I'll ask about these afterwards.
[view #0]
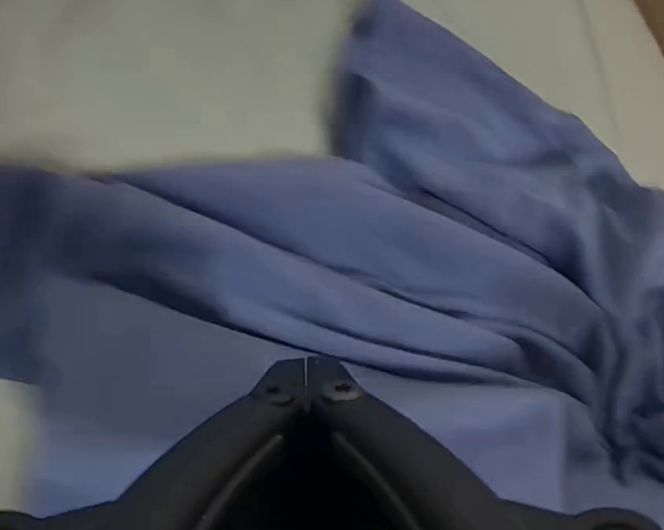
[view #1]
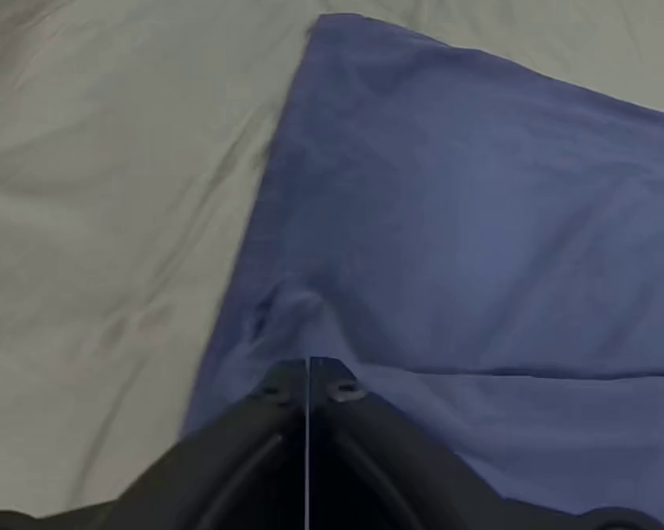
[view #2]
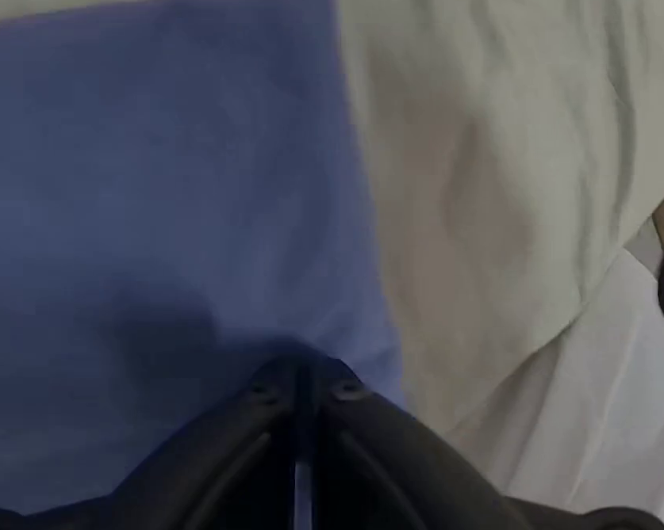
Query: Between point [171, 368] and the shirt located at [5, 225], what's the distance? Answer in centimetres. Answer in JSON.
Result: {"estimate_cm": 6.6}
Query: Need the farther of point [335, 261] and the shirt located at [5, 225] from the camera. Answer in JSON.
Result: {"estimate": "point [335, 261]"}
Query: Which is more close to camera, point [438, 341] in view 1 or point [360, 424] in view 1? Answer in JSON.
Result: {"estimate": "point [360, 424] in view 1"}
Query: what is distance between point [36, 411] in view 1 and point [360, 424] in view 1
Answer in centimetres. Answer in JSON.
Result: {"estimate_cm": 17.8}
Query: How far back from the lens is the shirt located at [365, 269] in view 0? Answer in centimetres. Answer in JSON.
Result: {"estimate_cm": 21.0}
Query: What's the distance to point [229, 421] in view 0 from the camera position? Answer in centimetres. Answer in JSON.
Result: {"estimate_cm": 8.5}
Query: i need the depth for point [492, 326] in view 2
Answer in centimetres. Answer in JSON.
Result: {"estimate_cm": 18.1}
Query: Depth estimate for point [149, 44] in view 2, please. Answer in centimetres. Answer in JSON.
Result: {"estimate_cm": 12.3}
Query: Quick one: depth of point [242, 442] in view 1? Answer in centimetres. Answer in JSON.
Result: {"estimate_cm": 7.8}
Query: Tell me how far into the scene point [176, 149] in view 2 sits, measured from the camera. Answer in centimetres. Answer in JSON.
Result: {"estimate_cm": 13.0}
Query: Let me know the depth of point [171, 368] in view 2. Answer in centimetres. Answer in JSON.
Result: {"estimate_cm": 13.3}
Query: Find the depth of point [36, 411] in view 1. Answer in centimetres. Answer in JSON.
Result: {"estimate_cm": 18.0}
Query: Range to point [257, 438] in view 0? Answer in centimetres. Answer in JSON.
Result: {"estimate_cm": 8.1}
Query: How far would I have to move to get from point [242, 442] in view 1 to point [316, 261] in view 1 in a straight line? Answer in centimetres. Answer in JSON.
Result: {"estimate_cm": 16.7}
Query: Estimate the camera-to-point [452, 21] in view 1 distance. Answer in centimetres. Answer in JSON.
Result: {"estimate_cm": 36.4}
